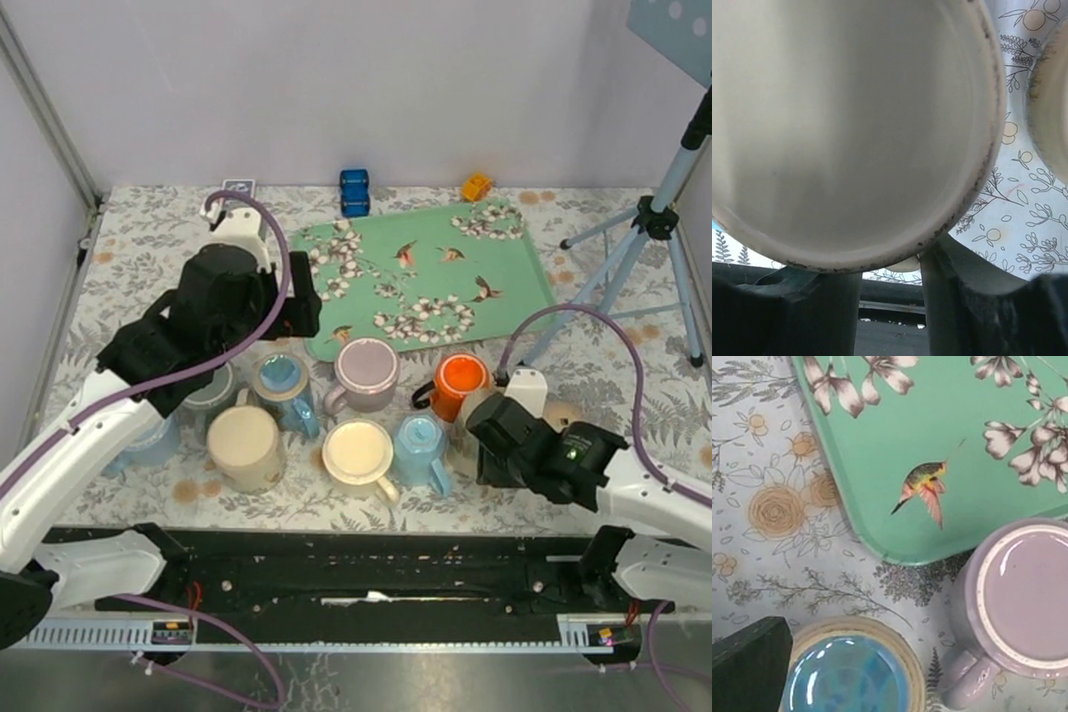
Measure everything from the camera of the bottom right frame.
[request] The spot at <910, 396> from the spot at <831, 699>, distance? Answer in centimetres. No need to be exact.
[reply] 26 centimetres.
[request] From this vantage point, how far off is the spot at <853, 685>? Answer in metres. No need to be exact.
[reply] 0.29 metres.
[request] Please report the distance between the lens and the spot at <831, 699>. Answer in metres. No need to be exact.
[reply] 0.29 metres.
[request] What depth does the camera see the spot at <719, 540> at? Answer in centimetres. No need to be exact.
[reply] 42 centimetres.
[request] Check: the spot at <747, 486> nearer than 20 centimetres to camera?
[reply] No.
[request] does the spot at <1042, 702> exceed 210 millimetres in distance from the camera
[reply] Yes.
